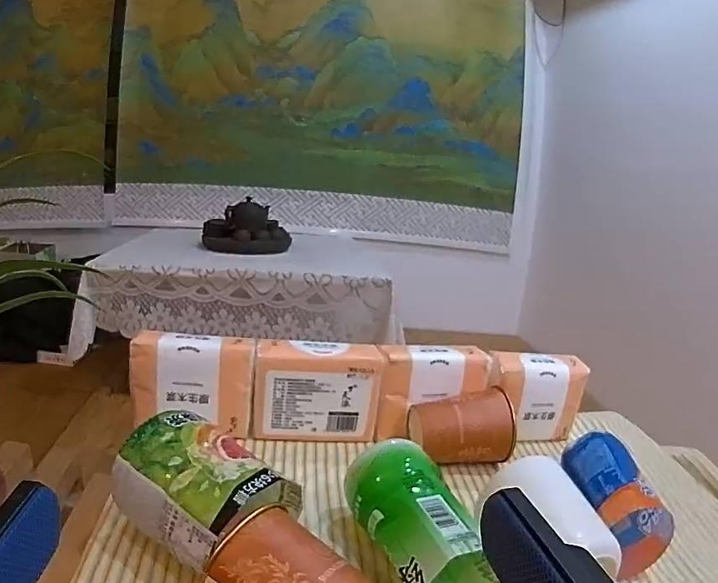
camera to pixel x=190, y=500 distance pls
Measure in m. Answer: roughly 0.25 m
how far is it pixel x=617, y=280 to pixel x=322, y=558
Measure in m. Answer: roughly 1.41 m
pixel x=322, y=558 or pixel x=208, y=158 nearer to camera Answer: pixel x=322, y=558
Depth estimate for pixel x=386, y=101, please. Measure in m. Answer: roughly 1.73 m
What is the Euclidean distance between pixel x=175, y=222 and pixel x=328, y=356? Measure in m. Answer: roughly 1.44 m
Who is nearer to the camera, pixel x=175, y=222 or pixel x=617, y=280? Answer: pixel x=617, y=280
Please report the distance between the lens and pixel x=328, y=356. Measure in m. Answer: roughly 0.44 m
